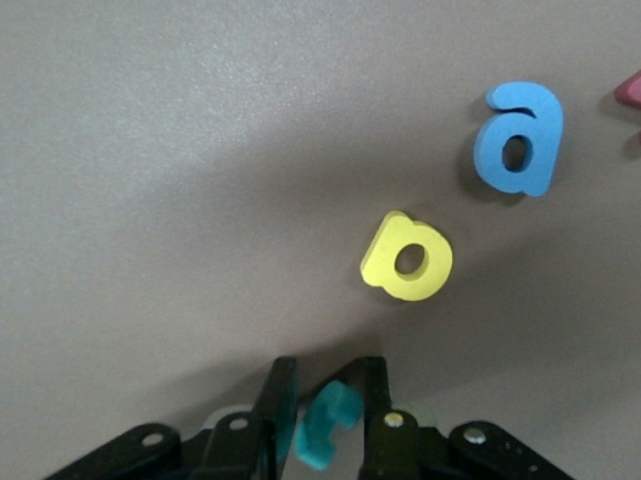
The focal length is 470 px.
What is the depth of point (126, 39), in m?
0.140
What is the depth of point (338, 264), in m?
0.154
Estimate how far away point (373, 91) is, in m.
0.146
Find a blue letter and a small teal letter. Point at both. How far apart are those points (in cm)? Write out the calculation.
Blue letter: pixel (523, 139), depth ≈ 15.0 cm
Small teal letter: pixel (328, 422), depth ≈ 15.2 cm
Offset across the image ≈ 11.0 cm
Depth offset = 15.2 - 15.0 = 0.2 cm
Distance = sqrt(offset across the image^2 + depth offset^2) = sqrt(11.0^2 + 0.2^2) = 11.0 cm
